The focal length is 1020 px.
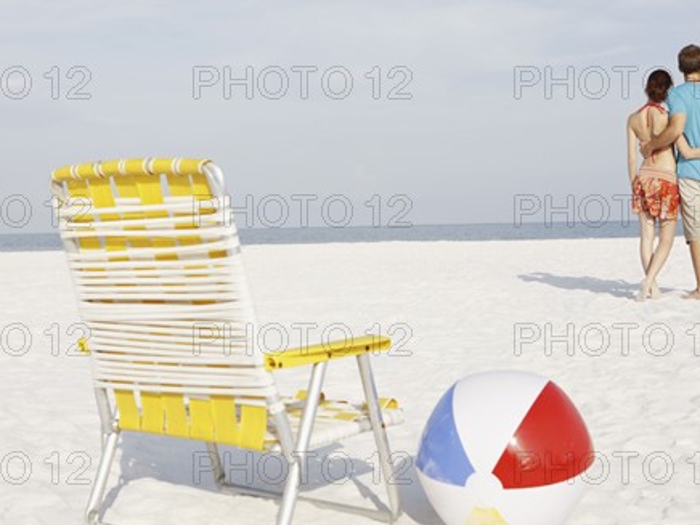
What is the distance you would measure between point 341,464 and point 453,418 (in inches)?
57.0

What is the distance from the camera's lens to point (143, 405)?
12.3 ft

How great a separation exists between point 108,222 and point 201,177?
520 millimetres

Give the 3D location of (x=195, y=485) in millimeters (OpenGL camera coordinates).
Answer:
(-694, -999, -4586)

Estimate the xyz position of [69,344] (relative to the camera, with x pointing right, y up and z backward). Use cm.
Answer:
(-244, -71, -890)

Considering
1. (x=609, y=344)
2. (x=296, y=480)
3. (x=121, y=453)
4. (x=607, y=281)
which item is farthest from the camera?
(x=607, y=281)

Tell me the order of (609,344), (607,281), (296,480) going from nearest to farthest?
(296,480) → (609,344) → (607,281)

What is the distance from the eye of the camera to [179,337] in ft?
11.4

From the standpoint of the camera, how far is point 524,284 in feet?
42.1

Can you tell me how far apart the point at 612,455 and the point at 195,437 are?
2150 millimetres

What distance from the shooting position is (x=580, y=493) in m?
3.57

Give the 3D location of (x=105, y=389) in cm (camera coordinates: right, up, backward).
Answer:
(-92, -48, -385)

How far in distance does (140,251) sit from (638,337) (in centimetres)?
532

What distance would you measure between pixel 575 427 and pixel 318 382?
3.00 feet

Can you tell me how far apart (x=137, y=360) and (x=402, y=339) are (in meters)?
5.05

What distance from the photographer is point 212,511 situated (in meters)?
4.21

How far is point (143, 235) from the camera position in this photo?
342cm

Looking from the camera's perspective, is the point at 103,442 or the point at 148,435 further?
the point at 148,435

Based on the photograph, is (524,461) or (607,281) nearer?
(524,461)

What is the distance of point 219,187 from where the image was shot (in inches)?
124

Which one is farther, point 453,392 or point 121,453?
point 121,453

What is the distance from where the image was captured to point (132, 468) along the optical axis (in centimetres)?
486

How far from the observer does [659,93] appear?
9.29 metres
